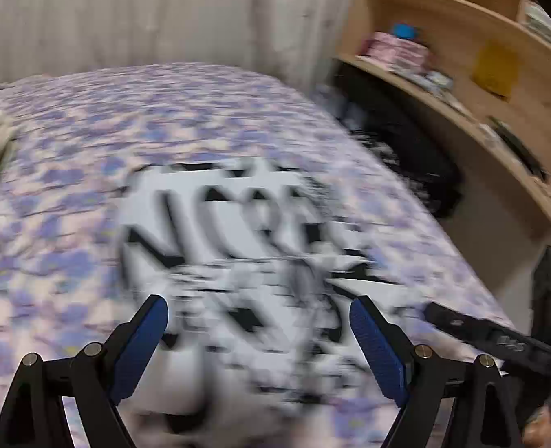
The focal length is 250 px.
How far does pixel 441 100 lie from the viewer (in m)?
0.724

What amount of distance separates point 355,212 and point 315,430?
366mm

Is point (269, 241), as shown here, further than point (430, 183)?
No

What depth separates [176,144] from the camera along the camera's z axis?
0.477m

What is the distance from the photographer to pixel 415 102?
35.59 inches

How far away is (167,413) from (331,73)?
4.912ft

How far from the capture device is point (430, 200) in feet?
2.901

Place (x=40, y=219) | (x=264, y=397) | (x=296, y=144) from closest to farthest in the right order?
1. (x=264, y=397)
2. (x=40, y=219)
3. (x=296, y=144)

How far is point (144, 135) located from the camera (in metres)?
0.471

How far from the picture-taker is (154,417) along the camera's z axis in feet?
0.509

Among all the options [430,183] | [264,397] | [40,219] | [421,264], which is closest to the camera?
[264,397]

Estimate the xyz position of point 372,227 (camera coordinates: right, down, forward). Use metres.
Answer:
(0.178, 0.005, 0.436)

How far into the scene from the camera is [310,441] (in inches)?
6.52

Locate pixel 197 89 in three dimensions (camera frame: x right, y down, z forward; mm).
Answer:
(-258, -462, 735)

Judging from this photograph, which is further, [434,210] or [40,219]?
[434,210]

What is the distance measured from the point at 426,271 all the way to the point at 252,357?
0.368 m

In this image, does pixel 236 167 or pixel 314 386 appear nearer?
pixel 314 386

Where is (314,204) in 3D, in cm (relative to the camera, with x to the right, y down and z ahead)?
(6.7, -3.4, 42.5)

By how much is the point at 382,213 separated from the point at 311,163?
198 millimetres

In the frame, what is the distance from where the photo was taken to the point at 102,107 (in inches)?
19.97

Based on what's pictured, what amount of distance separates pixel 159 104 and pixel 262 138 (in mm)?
315

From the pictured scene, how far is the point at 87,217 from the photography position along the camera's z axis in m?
0.294

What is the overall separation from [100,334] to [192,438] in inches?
5.65
